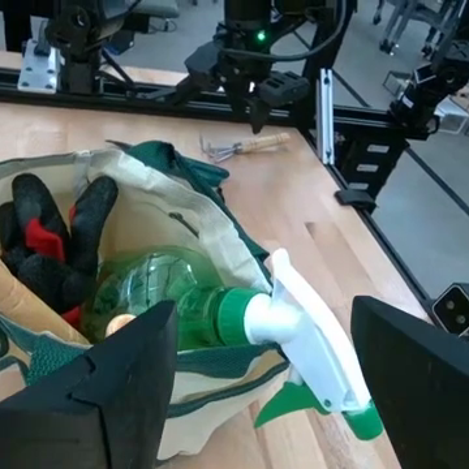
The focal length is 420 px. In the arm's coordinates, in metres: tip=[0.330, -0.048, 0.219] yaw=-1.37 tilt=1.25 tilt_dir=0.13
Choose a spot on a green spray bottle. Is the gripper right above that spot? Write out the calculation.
Green spray bottle: at (192, 313)
Going straight down, the gripper lands: below the image
Gap right in the image ≈ -0.007 m
Gap up in the image ≈ 0.080 m
Image right, in the arm's axes = (cos(yaw), sin(yaw)) = (cos(-1.37), sin(-1.37)) = (0.199, -0.980)
Image up, in the arm's axes = (-sin(yaw), cos(yaw)) = (0.980, 0.199)
Move = gap right × image right + gap up × image up = -0.007 × (0.199, -0.980) + 0.080 × (0.980, 0.199) = (0.077, 0.023) m
Goal = tip + move = (0.330, -0.048) + (0.077, 0.023) = (0.407, -0.025) m
Length of the move = √(0.077² + 0.023²) = 0.080 m
Lined up (within 0.02 m)? 0.080 ≥ 0.02, so no
